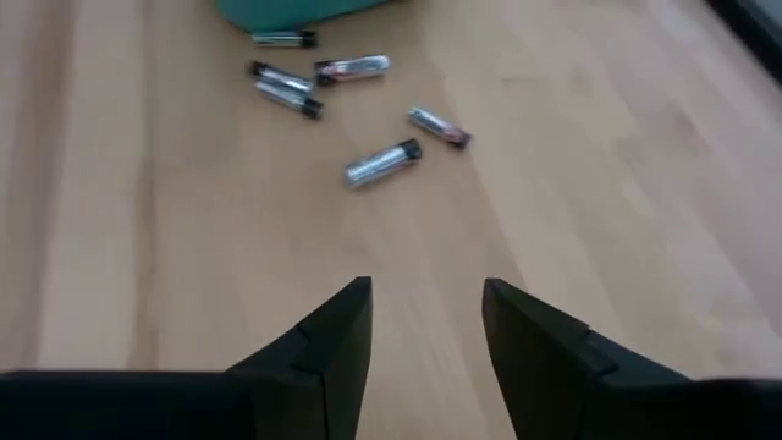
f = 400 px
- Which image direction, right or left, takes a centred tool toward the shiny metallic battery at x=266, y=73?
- left
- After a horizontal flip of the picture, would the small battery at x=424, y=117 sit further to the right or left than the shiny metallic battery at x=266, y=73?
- left
